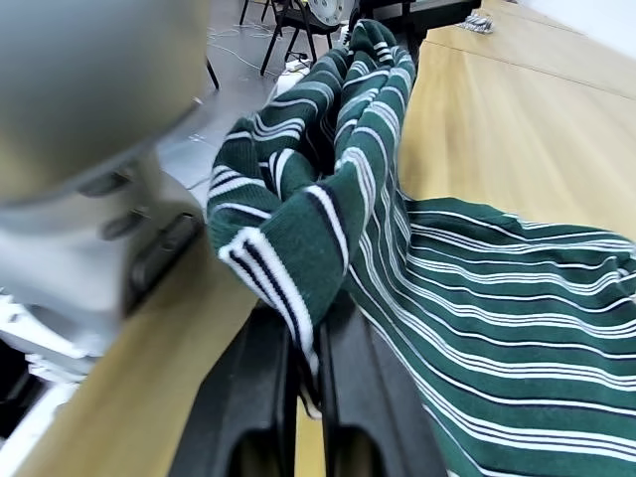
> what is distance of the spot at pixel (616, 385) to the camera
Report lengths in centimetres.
around 17.2 centimetres
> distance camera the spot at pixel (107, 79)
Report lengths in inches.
around 3.8 inches
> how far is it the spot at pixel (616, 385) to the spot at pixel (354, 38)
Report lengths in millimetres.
around 258 millimetres
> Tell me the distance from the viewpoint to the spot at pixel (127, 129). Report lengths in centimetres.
around 10.5 centimetres
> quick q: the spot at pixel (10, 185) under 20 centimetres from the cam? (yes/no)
yes
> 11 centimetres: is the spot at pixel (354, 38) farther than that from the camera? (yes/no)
yes
